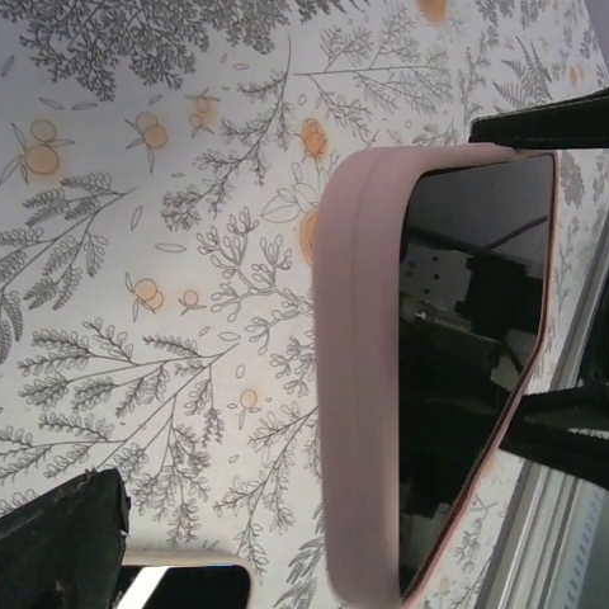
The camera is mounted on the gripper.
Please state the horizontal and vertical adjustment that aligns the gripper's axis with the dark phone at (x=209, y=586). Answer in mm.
left by 70 millimetres, then down by 131 millimetres
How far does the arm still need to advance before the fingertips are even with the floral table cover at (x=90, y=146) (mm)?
145 millimetres
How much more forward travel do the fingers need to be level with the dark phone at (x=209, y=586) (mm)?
83 millimetres
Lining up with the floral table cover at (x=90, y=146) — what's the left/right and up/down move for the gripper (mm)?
left by 113 millimetres, then up by 37 millimetres
